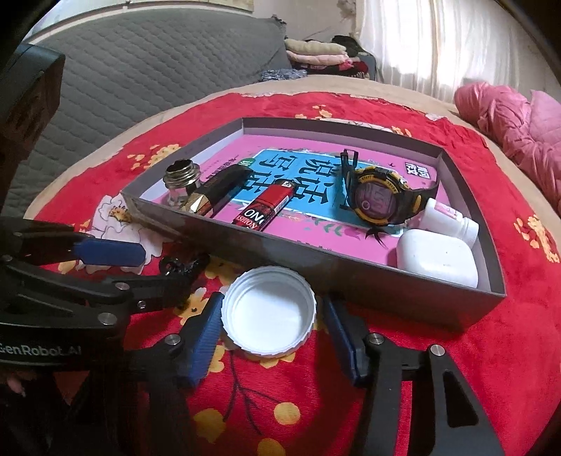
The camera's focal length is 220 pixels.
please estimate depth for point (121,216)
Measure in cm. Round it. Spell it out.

Eighteen centimetres.

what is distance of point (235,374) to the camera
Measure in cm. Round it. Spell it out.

Nine centimetres.

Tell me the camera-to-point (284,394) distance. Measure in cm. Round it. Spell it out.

Eight centimetres.

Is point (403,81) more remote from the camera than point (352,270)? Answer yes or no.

Yes.

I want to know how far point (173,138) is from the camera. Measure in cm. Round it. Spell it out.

Thirty-three centimetres.

